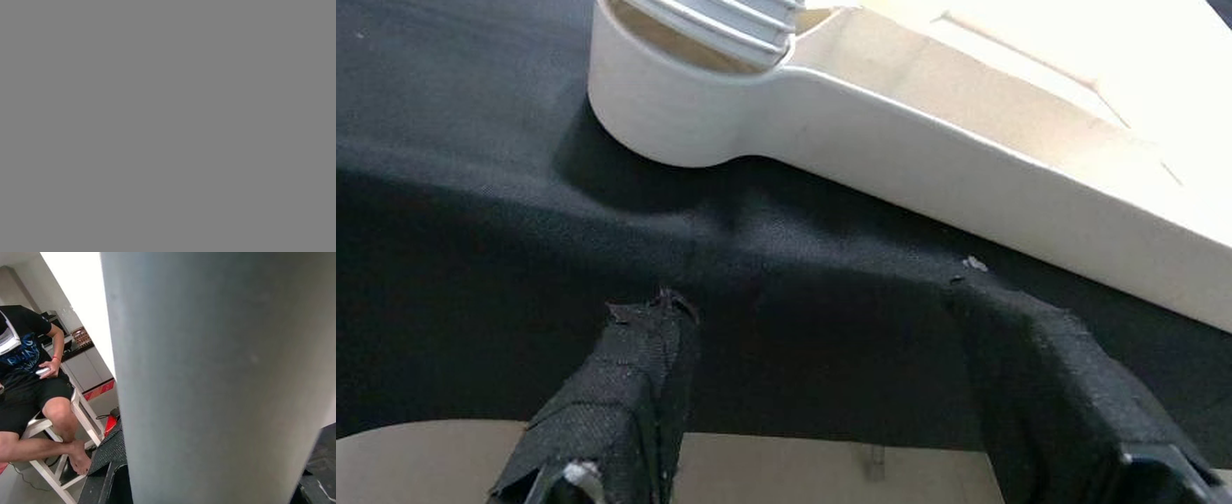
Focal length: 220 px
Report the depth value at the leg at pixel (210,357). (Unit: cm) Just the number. 4.7
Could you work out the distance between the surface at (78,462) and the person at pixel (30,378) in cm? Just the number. 51.3
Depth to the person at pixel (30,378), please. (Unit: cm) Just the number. 108.4
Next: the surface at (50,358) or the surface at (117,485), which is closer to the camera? surface at (117,485)
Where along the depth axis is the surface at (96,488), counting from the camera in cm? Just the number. 6.1
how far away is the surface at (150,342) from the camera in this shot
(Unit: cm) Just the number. 4.9
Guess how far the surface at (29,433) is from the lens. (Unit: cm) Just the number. 102.1
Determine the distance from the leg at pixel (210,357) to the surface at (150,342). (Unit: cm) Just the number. 1.4
